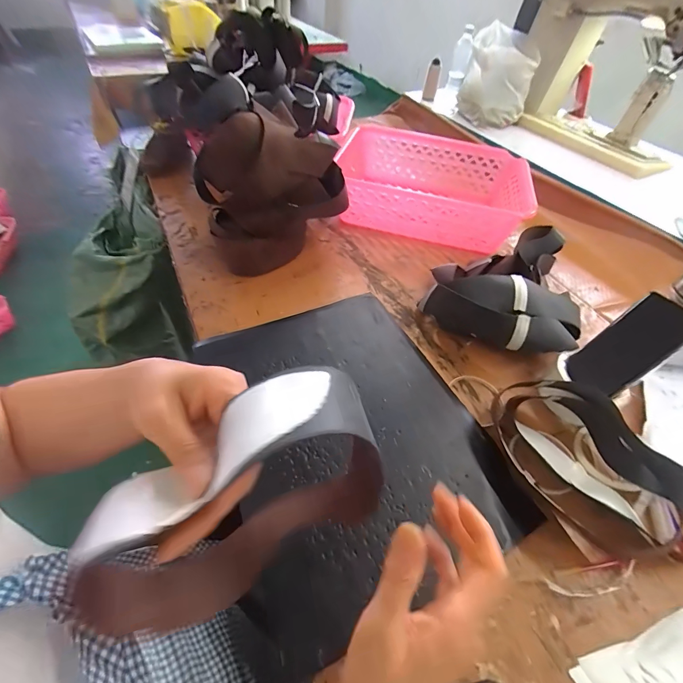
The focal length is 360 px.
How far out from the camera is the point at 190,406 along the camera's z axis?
0.703ft

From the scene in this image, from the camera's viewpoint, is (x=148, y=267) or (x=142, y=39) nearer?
(x=148, y=267)

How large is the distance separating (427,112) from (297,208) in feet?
3.055

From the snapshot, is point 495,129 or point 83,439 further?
point 495,129

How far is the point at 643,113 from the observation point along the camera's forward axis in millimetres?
960

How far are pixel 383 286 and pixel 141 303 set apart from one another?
2.060 feet

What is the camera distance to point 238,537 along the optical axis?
28.6 centimetres

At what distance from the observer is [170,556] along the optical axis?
0.175 m

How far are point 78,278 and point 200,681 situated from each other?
2.954 feet

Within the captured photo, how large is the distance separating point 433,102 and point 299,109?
0.672m

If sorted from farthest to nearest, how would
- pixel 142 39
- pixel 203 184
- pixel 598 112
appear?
pixel 142 39, pixel 598 112, pixel 203 184

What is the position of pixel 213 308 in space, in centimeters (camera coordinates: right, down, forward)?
(-22.0, -5.7, 60.9)

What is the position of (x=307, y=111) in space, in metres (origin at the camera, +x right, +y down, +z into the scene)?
(-0.079, -0.541, 0.836)

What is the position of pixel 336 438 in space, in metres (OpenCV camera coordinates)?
(-0.006, 0.121, 0.445)

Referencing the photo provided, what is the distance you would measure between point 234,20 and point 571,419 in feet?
3.546

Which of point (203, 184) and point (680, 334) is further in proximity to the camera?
point (203, 184)

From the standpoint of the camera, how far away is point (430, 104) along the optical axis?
1.237 m

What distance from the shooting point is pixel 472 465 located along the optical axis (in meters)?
0.440

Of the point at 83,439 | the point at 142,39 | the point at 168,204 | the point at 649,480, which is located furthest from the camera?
the point at 142,39

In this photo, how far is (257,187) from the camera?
1.889 ft

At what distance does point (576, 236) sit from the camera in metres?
0.819

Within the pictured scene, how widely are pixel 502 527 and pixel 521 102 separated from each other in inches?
46.92

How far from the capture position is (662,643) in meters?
0.349
